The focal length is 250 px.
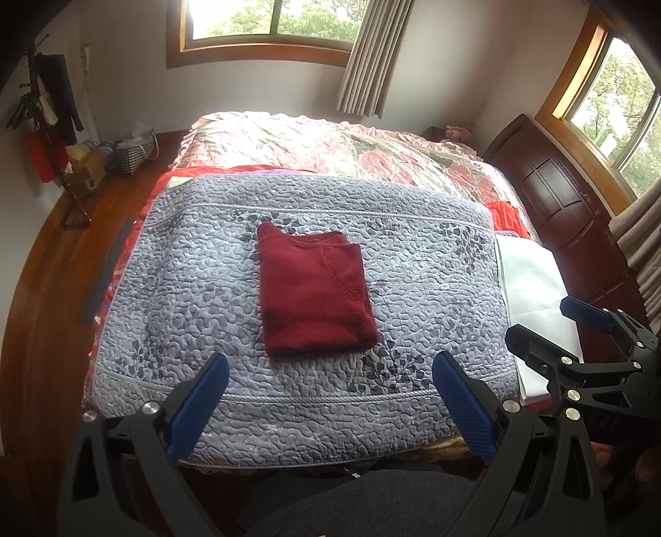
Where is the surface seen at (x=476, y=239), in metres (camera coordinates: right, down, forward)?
(0.472, -0.135, 0.718)

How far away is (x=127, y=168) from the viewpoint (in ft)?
4.86

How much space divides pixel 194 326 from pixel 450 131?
2194 millimetres

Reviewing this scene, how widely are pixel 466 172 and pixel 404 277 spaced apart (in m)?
1.08

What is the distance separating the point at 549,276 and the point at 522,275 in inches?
6.09

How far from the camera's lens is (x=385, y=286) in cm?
61.0

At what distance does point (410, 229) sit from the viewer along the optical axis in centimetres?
69.4

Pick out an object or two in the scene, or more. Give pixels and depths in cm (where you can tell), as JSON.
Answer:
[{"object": "bed", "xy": [558, 215]}, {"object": "grey quilt", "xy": [205, 288], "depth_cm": 50.3}]

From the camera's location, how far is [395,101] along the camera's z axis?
161.3cm

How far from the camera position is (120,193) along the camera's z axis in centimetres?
143.3

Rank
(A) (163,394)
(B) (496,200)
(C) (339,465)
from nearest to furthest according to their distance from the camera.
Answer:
(A) (163,394) → (C) (339,465) → (B) (496,200)

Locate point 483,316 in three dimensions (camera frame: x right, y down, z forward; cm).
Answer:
(42.9, 9.9, 61.8)

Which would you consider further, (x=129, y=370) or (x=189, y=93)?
(x=189, y=93)

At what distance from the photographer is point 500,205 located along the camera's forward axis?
3.466 ft

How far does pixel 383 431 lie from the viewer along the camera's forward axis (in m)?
0.46

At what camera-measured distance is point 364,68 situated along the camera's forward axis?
50.96 inches

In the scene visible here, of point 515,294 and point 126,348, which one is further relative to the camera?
point 515,294

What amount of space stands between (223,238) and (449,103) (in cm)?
214.4
